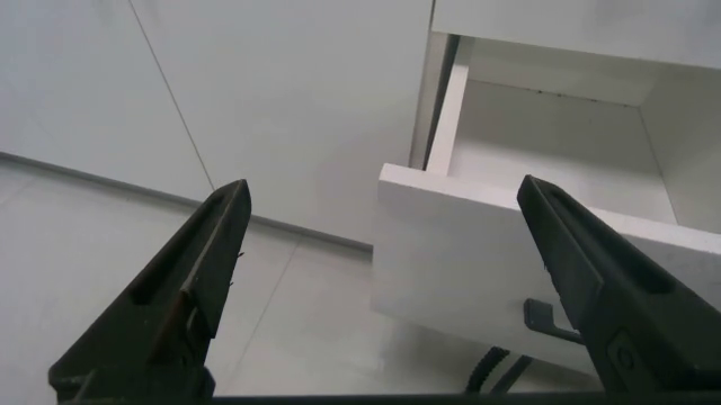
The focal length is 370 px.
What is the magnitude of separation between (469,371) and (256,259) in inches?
19.87

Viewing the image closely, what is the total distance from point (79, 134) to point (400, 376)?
2.614 ft

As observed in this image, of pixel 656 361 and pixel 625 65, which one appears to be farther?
pixel 625 65

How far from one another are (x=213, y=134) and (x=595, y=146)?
60.5cm

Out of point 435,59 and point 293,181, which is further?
point 293,181

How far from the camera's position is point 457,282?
321mm

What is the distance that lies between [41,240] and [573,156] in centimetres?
114.2

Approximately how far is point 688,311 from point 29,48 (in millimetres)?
849

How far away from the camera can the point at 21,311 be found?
0.774m

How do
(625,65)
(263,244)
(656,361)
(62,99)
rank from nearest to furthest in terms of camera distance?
1. (656,361)
2. (625,65)
3. (62,99)
4. (263,244)

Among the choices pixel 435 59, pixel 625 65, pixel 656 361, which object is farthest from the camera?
pixel 625 65

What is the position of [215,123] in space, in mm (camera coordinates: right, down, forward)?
(-234, -136, 606)

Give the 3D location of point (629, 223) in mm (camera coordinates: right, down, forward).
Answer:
(177, 12, 236)

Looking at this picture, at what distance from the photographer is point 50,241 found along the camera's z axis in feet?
2.874

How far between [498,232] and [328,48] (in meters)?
0.315

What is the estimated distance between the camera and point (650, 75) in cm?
54.1

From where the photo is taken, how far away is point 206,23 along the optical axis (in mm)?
470

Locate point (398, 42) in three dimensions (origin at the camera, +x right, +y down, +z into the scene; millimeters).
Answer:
(47, -187, 420)

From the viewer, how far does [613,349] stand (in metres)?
0.082

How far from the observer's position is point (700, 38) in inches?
13.18

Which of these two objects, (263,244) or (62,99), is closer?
(62,99)

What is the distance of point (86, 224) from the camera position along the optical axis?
0.907 metres

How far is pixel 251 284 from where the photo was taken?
2.614ft
